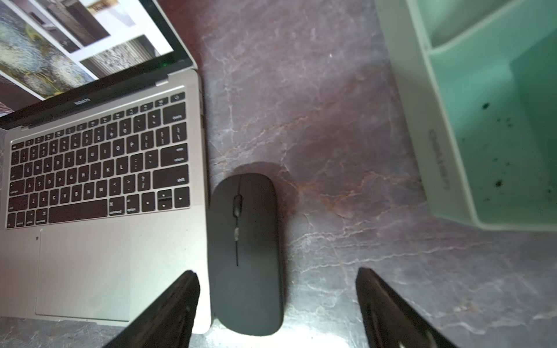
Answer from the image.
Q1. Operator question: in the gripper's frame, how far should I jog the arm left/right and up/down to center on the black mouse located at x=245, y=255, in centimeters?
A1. left 2.4cm, then down 3.4cm

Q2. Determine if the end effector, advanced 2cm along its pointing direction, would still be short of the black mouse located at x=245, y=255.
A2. yep

